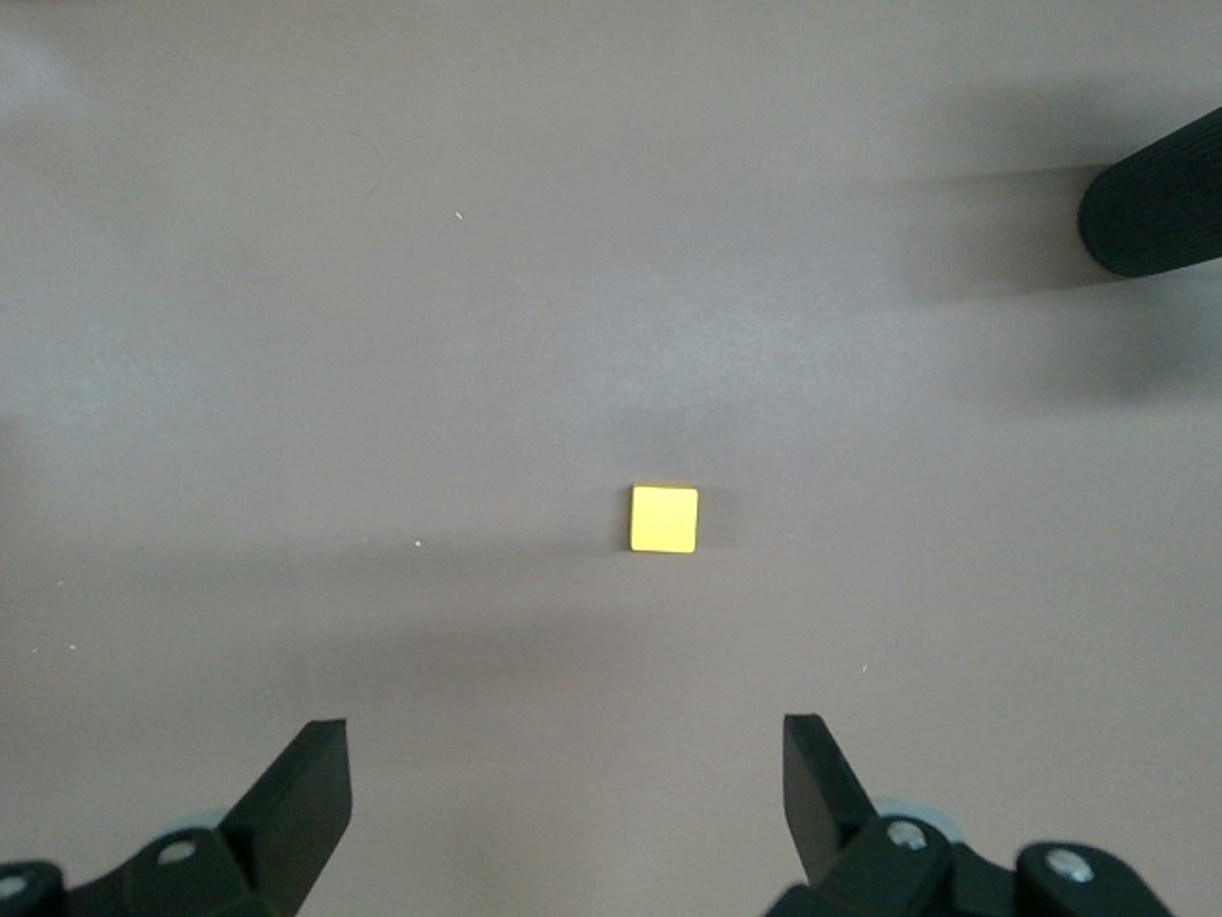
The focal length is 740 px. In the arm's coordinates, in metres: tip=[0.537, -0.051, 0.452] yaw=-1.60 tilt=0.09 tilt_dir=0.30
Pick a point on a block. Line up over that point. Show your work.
Block: pixel (667, 518)
Going straight down, the gripper lands at: (614, 517)
Gap right in the picture ~ 0.041 m
Gap up in the picture ~ 0.003 m
Picture right, in the arm's axes = (cos(yaw), sin(yaw)) = (cos(-1.60), sin(-1.60)) = (-0.029, -1.000)
Picture up, in the arm's axes = (-sin(yaw), cos(yaw)) = (1.000, -0.029)
Move = gap right * picture right + gap up * picture up = 0.041 * (-0.029, -1.000) + 0.003 * (1.000, -0.029) = (0.002, -0.041) m
New position = tip + move = (0.537, -0.051) + (0.002, -0.041) = (0.539, -0.092) m
Distance to move = sqrt(0.002**2 + (-0.041)**2) = 0.041 m
Already lined up (within 0.02 m)? 0.041 >= 0.02, so no
